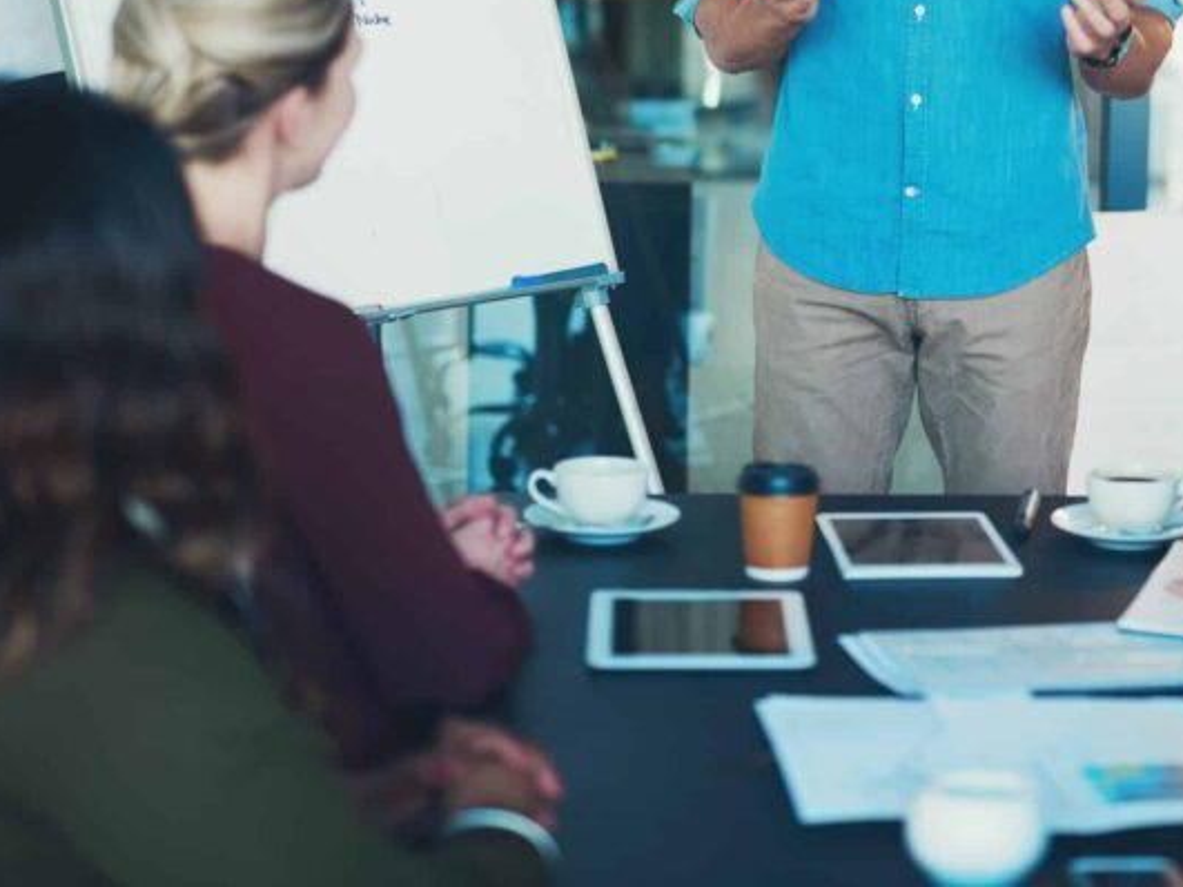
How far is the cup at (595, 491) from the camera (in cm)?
307.2
